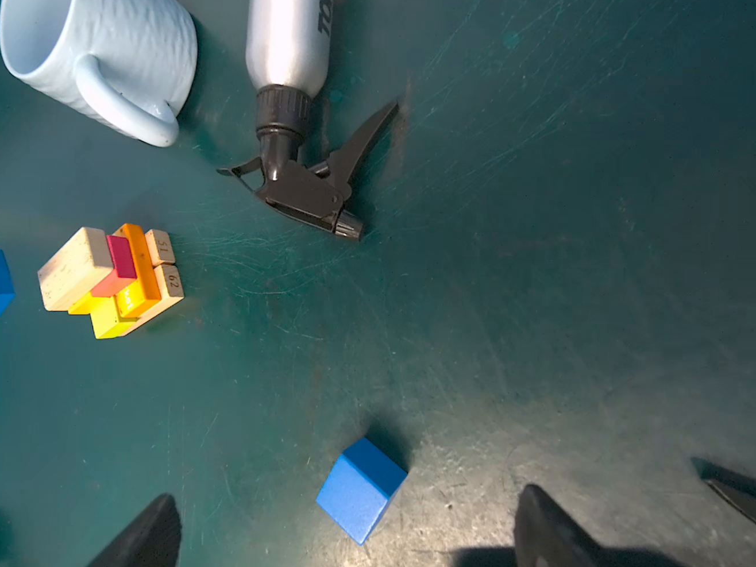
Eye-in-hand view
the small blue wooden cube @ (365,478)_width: 0.030 m
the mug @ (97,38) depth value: 0.231 m
